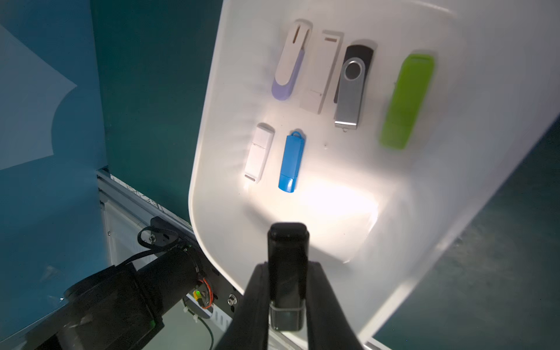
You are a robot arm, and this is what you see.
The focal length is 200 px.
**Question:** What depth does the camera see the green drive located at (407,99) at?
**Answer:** ~5.4 inches

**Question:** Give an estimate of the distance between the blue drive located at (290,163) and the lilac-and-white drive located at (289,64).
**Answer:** ~3.2 inches

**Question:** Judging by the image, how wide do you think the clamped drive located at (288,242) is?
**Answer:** ~0.6 inches

